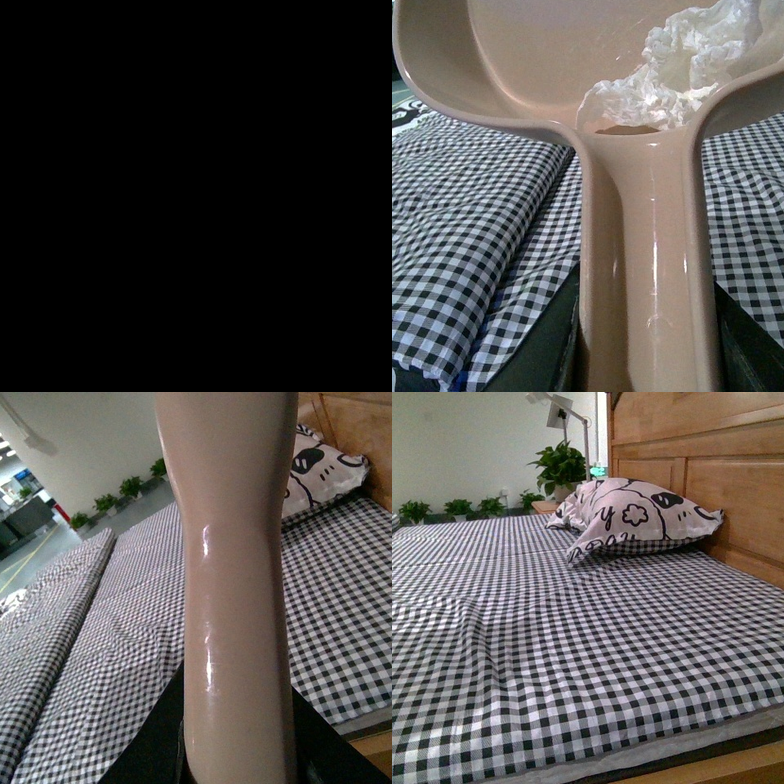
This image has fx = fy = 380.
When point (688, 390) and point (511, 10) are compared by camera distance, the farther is point (511, 10).
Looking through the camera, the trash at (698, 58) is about 13.7 cm away.
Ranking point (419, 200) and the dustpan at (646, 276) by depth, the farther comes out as point (419, 200).
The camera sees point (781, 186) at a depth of 56.7 cm.
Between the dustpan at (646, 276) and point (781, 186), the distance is 55.6 cm.
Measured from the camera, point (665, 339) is 8.1 cm away.
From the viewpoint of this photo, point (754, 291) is 41.6 cm away.
